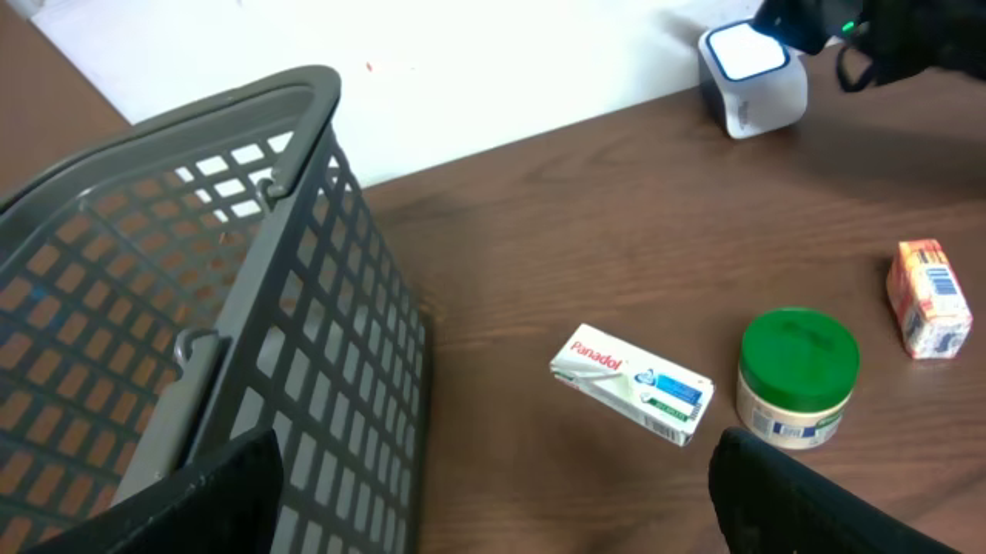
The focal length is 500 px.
Before I do anything, I need to know how wide the white Panadol box at [627, 377] is.

5.3cm

From the image, estimate how long the white Panadol box at [627, 377] really is.

12.1cm

From the camera's point of view, is the basket at [151, 243] or the white barcode scanner at [751, 71] farther away?

the white barcode scanner

Measure how far the white Panadol box at [627, 377] and the white barcode scanner at [751, 71] are from each other.

38.6cm

